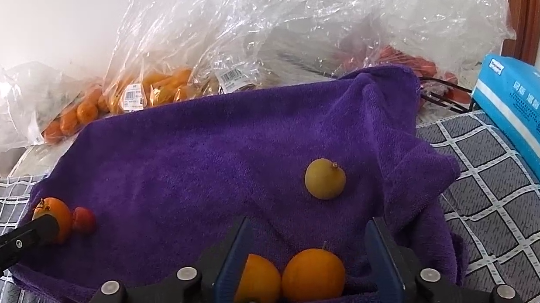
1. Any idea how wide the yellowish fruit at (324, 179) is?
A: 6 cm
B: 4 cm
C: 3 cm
C: 3 cm
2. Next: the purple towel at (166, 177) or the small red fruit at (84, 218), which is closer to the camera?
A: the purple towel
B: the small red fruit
B: the small red fruit
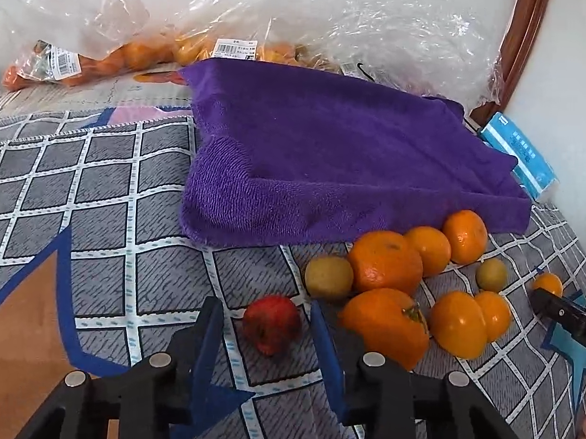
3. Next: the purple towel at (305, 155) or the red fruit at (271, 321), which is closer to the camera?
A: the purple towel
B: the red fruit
B: the red fruit
